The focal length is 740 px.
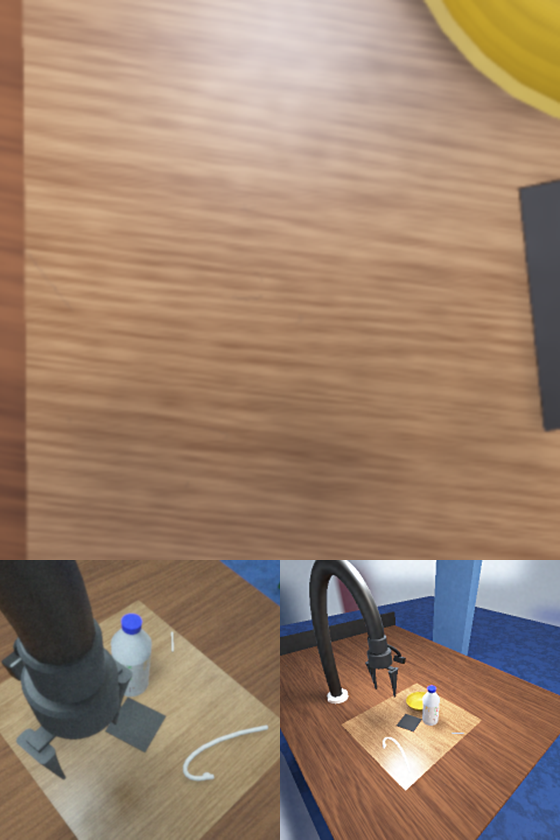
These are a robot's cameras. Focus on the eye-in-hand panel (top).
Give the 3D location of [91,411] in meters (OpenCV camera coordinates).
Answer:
(-0.058, 0.041, 0.233)

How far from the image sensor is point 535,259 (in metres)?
0.21

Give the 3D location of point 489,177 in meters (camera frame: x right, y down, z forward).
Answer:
(0.058, -0.028, 0.205)

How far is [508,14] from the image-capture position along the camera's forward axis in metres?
0.18

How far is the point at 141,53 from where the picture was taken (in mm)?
199

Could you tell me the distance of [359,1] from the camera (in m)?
0.19

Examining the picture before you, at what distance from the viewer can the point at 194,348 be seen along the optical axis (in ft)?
0.74

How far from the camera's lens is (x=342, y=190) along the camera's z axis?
8.18 inches

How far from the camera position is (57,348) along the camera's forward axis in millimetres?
226

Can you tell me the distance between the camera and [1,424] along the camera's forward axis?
237 millimetres

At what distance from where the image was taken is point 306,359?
224 millimetres

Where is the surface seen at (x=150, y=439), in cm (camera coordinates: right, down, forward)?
(-4.1, 5.1, 23.5)
